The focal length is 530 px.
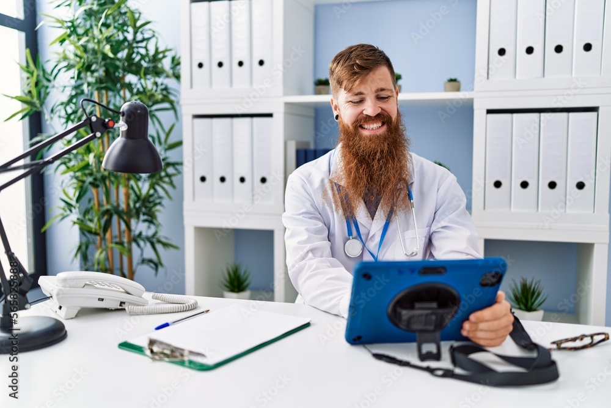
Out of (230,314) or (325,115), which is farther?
(325,115)

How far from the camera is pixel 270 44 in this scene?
2348 millimetres

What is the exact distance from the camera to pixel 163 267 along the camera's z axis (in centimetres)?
280

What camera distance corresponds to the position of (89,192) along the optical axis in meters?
3.03

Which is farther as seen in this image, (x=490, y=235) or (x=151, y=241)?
(x=151, y=241)

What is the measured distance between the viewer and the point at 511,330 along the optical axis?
1.09 metres

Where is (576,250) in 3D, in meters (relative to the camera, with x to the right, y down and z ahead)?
(1.27, 0.22, 2.48)

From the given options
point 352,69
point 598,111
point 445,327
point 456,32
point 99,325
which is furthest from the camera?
point 456,32

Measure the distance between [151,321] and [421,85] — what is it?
71.1 inches

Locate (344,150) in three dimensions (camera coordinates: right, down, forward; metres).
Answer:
(0.14, -0.19, 1.83)

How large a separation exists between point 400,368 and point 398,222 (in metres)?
0.73

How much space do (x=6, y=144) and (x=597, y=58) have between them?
2836 mm

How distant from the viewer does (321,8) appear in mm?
2680

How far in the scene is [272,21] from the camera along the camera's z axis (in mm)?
2334

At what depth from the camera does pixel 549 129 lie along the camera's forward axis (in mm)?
2109

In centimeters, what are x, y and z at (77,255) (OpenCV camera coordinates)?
(-118, 27, 273)

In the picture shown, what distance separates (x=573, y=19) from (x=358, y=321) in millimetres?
1667

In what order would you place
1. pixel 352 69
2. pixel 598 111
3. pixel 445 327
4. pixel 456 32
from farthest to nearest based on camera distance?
pixel 456 32 → pixel 598 111 → pixel 352 69 → pixel 445 327

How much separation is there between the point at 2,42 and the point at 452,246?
98.8 inches

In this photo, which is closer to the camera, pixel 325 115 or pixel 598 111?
pixel 598 111

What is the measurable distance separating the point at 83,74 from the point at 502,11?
1.92 meters

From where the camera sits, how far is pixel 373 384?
3.05 ft

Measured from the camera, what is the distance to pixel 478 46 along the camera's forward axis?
84.6 inches
